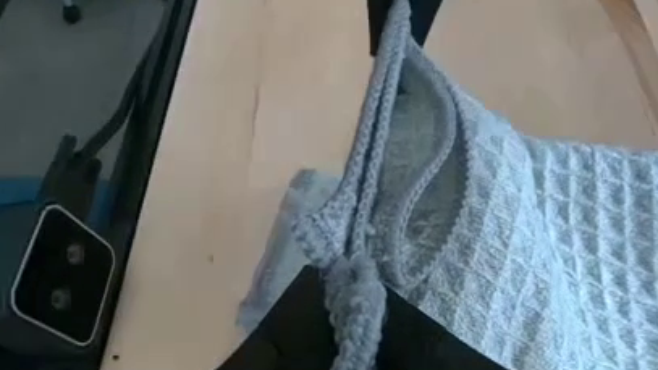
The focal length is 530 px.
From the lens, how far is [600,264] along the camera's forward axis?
0.168m

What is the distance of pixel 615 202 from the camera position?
6.91 inches

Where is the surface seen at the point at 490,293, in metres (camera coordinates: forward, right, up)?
(0.141, 0.042, -0.028)

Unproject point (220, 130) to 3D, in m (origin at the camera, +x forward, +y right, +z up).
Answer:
(0.236, -0.049, 0.025)

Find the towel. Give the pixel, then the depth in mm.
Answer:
(602, 259), 169 mm

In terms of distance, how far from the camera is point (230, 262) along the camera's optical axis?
0.200 m

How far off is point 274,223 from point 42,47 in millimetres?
1686

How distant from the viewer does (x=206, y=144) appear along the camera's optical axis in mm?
233

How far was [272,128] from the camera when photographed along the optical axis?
0.755 ft

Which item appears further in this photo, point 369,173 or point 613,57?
point 613,57

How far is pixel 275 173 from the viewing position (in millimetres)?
217

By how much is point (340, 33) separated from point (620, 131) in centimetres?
12.5

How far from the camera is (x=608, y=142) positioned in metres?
0.198

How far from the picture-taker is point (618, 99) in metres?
0.207

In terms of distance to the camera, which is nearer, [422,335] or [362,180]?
[422,335]

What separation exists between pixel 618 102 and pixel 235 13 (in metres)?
0.183

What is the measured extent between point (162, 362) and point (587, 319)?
141 mm

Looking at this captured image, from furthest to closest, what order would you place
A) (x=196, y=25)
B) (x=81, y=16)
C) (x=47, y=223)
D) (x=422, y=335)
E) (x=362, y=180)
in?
(x=81, y=16) > (x=196, y=25) > (x=47, y=223) > (x=362, y=180) > (x=422, y=335)
